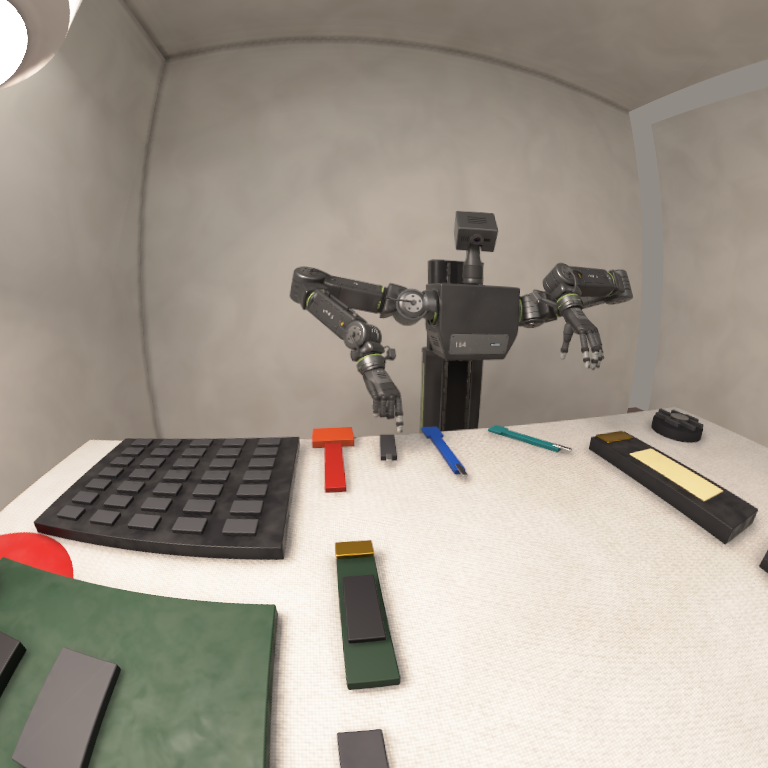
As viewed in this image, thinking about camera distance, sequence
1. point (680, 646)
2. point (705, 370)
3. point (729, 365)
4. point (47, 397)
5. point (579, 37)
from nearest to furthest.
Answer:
1. point (680, 646)
2. point (47, 397)
3. point (579, 37)
4. point (729, 365)
5. point (705, 370)

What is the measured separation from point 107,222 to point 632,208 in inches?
123.39

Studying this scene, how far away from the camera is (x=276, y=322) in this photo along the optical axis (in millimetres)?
1726

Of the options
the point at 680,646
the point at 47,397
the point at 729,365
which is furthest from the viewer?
the point at 729,365

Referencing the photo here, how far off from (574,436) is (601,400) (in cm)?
166.0

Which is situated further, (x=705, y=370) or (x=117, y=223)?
(x=705, y=370)

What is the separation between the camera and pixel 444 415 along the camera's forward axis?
50.54 inches

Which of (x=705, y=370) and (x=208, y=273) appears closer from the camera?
(x=208, y=273)

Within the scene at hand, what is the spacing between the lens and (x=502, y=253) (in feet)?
5.935

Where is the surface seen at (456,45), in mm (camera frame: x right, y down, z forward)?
(426, -1990, 1372)

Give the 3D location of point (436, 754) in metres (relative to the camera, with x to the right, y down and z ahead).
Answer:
(0.045, 0.316, 0.180)

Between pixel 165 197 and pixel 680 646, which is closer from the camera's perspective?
pixel 680 646

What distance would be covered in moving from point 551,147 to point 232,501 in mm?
2391

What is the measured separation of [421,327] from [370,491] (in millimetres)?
1332

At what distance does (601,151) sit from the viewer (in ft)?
5.631

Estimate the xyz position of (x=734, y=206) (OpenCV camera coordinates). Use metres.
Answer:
(2.285, -1.157, 1.273)

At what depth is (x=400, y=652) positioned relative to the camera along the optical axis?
300 millimetres

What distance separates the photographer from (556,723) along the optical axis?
0.190 m

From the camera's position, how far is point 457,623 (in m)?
0.337

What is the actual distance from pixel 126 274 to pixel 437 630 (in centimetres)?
190.7

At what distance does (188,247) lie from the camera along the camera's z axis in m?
1.549

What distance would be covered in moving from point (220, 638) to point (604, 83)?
118.82 inches

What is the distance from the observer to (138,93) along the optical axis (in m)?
1.074
